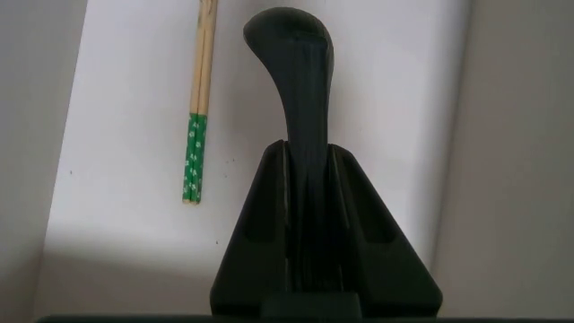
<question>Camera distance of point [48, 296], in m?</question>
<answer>0.242 metres</answer>
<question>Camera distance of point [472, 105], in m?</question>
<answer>0.228 metres</answer>
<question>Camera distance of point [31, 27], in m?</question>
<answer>0.199 metres</answer>
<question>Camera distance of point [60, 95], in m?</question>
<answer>0.231 metres</answer>
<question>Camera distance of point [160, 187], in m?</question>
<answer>0.246 metres</answer>
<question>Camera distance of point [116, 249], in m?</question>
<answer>0.245 metres</answer>
